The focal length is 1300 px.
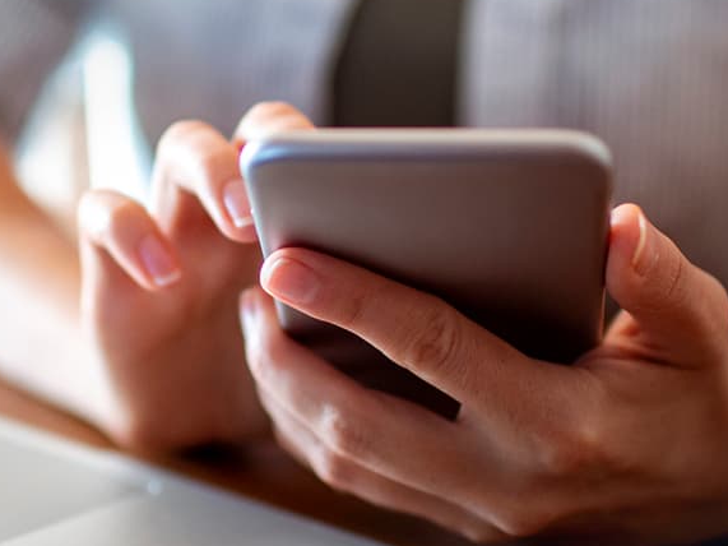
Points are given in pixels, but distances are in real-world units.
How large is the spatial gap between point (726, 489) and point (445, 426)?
0.08 metres

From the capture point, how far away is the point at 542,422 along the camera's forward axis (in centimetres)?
29

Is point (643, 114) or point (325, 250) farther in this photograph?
point (643, 114)

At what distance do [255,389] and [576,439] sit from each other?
0.11m

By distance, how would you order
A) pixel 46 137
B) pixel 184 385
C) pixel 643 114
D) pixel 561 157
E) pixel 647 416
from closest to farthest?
pixel 561 157 < pixel 647 416 < pixel 184 385 < pixel 643 114 < pixel 46 137

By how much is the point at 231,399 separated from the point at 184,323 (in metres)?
0.03

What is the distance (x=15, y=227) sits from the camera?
0.49 meters

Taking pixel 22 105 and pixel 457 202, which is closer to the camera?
pixel 457 202

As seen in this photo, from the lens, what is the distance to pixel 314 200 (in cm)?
26

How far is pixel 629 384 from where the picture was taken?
308mm

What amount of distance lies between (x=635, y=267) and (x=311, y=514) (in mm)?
121

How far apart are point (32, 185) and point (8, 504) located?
31 centimetres

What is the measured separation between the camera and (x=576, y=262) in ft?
0.88

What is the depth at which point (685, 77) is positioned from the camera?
1.75ft

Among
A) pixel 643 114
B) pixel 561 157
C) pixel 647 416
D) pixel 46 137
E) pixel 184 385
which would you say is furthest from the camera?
pixel 46 137

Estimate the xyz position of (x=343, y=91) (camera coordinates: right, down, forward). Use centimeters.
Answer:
(-1, -8, 57)

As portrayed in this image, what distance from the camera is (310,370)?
30cm

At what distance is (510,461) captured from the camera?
302 mm

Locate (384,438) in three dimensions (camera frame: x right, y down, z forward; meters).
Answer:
(0.00, 0.04, 0.30)

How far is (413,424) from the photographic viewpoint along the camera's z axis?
0.30 metres

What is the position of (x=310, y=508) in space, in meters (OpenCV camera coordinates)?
(-0.01, 0.06, 0.35)

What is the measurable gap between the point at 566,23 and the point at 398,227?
0.30 meters

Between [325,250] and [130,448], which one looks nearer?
[325,250]
